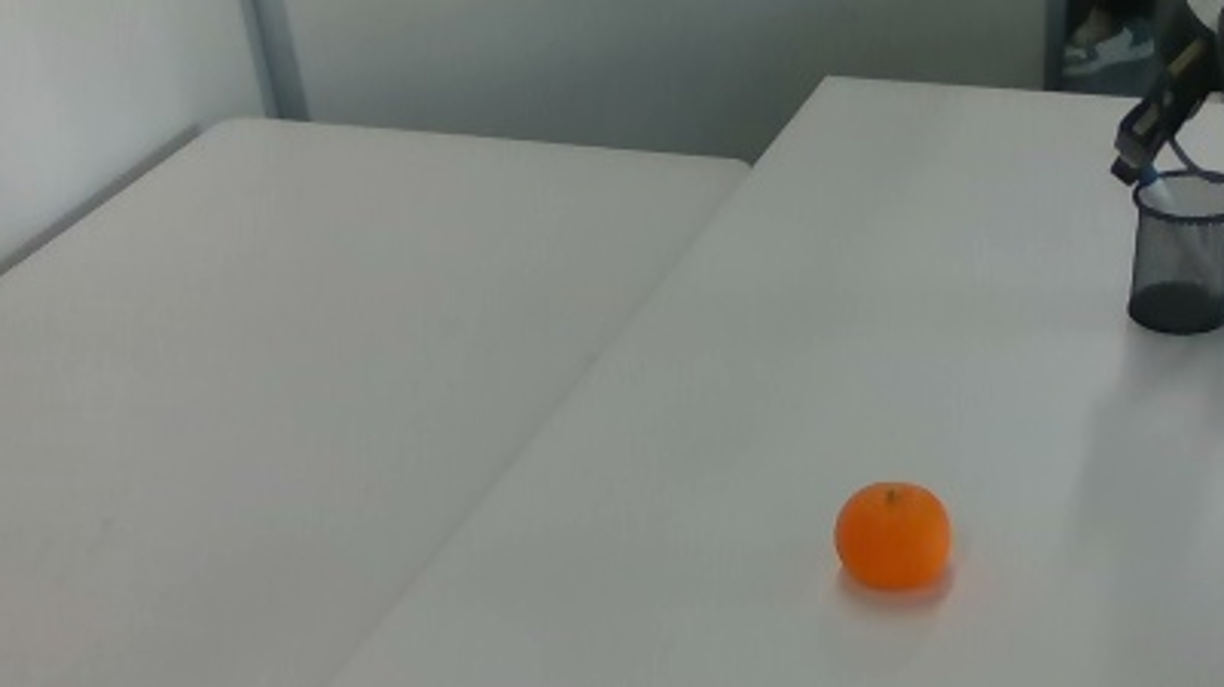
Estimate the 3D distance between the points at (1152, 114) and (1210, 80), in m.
0.048
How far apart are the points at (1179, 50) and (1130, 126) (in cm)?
6.3
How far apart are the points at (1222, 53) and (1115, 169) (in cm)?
15.9
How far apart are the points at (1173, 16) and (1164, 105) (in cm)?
6.3
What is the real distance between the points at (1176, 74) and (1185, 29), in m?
0.035
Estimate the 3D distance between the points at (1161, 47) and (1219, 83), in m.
0.049
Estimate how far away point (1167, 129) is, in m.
1.372
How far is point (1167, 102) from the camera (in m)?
1.332
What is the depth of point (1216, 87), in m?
1.308
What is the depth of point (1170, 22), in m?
1.305
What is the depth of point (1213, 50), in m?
1.281
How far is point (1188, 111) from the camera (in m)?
1.349
